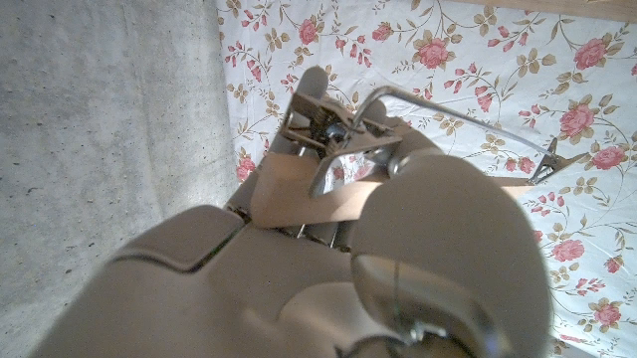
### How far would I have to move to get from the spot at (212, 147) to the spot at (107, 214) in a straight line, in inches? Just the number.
14.7

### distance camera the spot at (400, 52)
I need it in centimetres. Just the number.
52.6

